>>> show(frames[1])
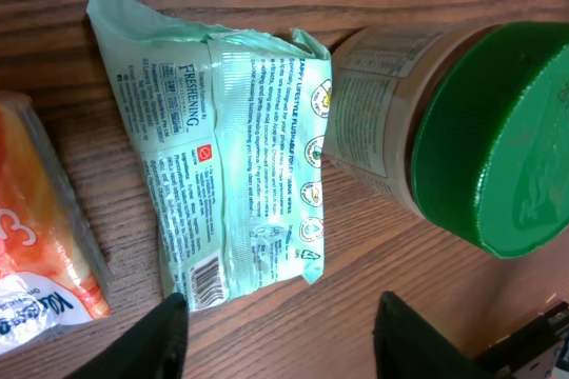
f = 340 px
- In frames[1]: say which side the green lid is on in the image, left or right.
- right
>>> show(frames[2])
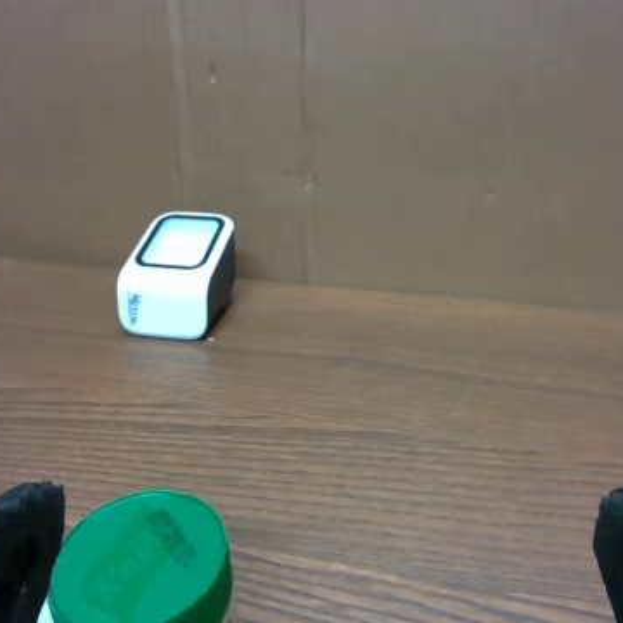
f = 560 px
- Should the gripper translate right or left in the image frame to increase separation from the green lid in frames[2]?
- right
